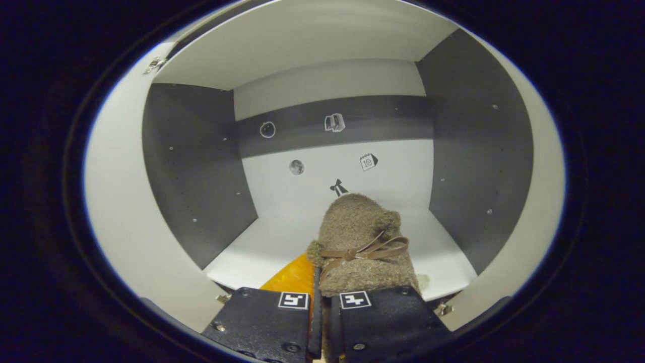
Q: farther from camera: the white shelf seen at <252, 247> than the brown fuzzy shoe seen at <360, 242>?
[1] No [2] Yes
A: [2]
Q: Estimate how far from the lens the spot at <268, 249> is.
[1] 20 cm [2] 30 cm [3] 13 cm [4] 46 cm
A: [2]
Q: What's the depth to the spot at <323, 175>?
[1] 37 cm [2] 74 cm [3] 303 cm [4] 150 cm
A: [1]
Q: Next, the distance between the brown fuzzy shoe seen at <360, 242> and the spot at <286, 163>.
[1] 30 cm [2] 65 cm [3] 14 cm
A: [1]
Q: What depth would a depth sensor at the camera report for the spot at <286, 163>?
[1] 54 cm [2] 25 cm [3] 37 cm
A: [3]
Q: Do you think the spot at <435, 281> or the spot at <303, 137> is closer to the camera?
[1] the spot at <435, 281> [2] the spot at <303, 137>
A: [1]
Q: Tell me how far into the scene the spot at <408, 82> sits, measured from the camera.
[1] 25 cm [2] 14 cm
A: [1]
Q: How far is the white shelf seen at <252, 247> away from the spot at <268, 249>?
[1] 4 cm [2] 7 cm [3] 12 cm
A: [1]
